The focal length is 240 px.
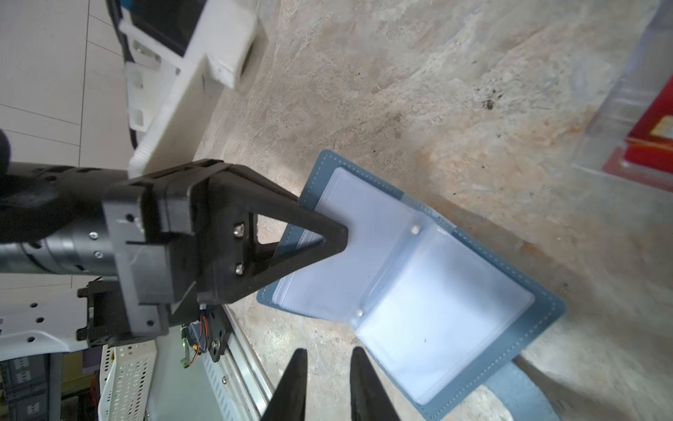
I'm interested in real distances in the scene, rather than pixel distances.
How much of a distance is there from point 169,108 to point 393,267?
0.149 m

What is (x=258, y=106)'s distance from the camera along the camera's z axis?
1.073ft

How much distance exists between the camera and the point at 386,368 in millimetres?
167

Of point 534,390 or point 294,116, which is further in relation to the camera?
point 294,116

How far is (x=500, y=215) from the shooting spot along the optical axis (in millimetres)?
140

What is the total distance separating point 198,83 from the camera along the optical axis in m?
0.107

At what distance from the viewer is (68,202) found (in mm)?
107

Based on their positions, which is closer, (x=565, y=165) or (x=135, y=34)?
(x=135, y=34)

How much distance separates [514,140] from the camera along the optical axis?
0.447 ft

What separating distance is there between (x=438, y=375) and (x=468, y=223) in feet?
0.299

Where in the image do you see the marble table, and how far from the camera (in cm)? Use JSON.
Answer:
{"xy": [473, 91], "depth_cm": 15.1}

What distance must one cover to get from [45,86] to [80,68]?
0.059 m

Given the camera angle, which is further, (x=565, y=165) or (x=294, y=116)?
(x=294, y=116)

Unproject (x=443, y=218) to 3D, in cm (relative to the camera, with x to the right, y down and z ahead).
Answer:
(7.6, -0.5, 15.1)

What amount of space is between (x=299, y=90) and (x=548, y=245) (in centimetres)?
25.9

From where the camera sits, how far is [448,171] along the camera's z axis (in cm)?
16.0

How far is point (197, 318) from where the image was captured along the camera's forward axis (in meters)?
0.388

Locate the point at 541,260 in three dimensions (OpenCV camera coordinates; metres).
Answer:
(0.117, 0.017, 0.127)
